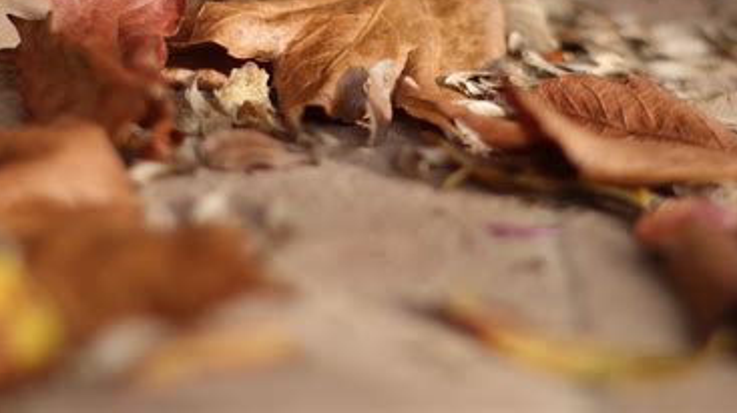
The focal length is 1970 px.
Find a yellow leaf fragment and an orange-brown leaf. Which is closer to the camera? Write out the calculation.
Yellow leaf fragment: at (569, 349), depth: about 35.9 cm
Orange-brown leaf: at (364, 37), depth: about 47.4 cm
Depths: 35.9 < 47.4
Closer to the camera: yellow leaf fragment
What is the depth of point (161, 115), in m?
0.42
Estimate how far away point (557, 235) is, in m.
0.41
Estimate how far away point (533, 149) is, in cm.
42.8
